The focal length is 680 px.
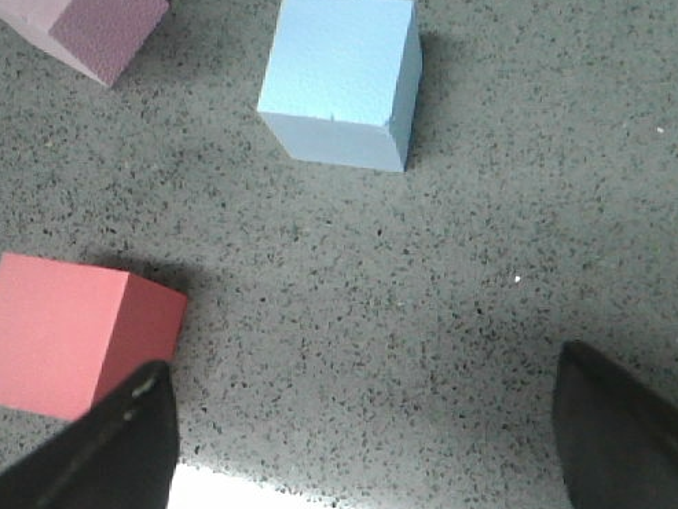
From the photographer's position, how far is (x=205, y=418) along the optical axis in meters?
0.327

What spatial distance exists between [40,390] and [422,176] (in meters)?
0.194

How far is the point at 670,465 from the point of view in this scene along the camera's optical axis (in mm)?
78

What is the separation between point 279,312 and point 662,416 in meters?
0.255

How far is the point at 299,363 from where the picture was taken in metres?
0.325

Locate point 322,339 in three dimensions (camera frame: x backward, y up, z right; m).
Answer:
(-0.325, -0.040, -0.008)

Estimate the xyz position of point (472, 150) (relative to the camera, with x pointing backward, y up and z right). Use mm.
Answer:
(-332, 52, 66)

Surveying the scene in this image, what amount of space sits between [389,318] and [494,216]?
0.229 feet

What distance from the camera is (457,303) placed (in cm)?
31.7

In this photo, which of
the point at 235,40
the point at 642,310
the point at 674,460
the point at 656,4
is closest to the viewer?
the point at 674,460

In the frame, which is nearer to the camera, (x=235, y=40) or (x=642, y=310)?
(x=642, y=310)

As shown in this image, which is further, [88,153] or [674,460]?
[88,153]

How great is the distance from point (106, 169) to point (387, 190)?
154 mm

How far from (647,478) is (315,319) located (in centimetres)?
24.9

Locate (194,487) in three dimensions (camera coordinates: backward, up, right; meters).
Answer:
(-0.321, -0.106, -0.066)

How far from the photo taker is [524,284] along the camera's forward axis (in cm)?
31.3

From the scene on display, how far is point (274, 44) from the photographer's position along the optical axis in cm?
29.5

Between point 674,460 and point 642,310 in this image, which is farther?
point 642,310

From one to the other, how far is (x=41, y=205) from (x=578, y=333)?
0.283 meters

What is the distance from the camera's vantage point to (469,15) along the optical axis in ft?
1.148

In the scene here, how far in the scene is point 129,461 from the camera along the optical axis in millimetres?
97

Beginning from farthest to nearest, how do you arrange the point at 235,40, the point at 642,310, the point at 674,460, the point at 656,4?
the point at 235,40 → the point at 656,4 → the point at 642,310 → the point at 674,460

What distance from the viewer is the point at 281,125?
0.305 meters
